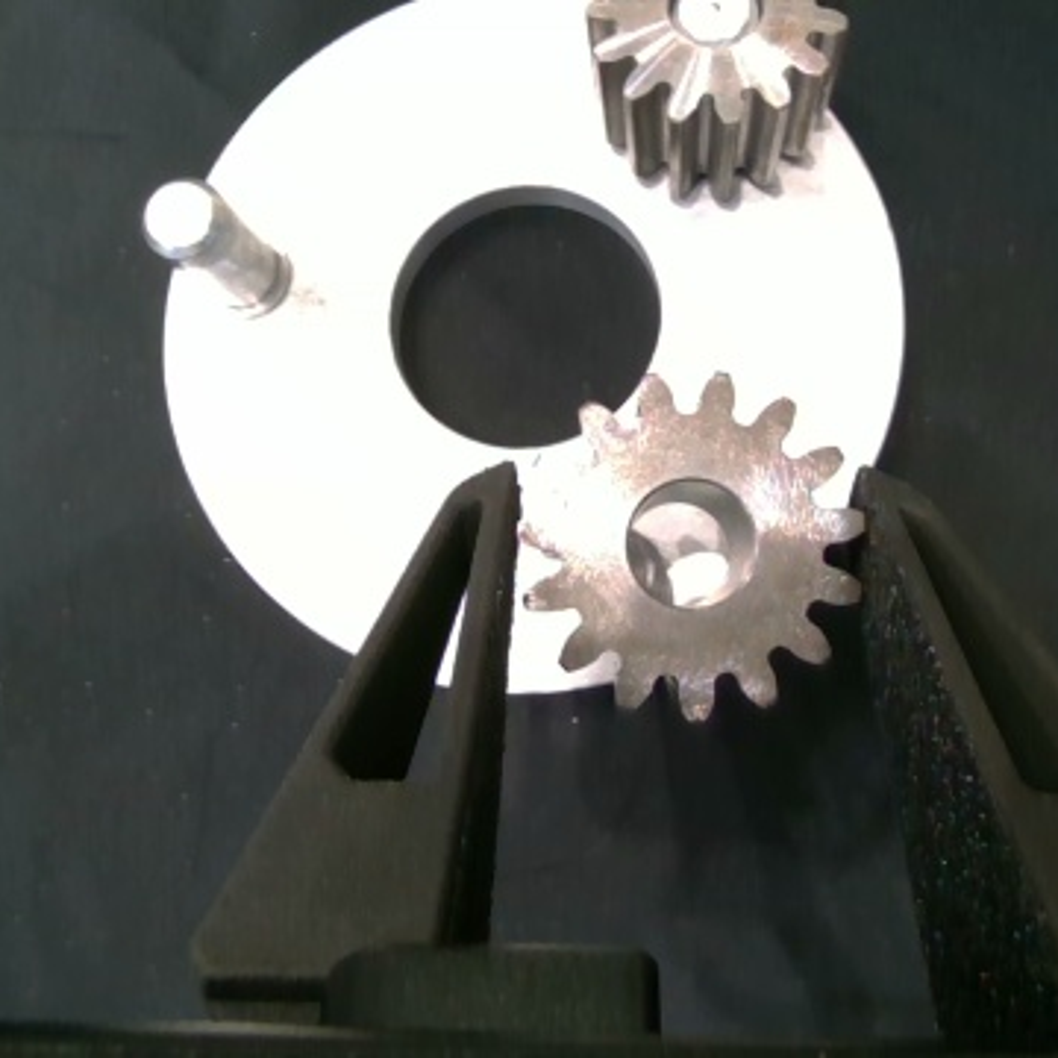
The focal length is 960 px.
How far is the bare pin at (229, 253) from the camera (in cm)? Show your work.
True size: about 3.0 cm
Edges: (151, 195), (285, 295)
Size in the image = sqrt((285 - 151)^2 + (295 - 195)^2) = 167 px
Depth = focal length * true size / size in the image = 960 * 3.0 / 167 = 17.2 cm
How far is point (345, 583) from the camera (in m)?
0.173
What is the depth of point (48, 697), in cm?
17.9
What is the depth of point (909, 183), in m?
0.186
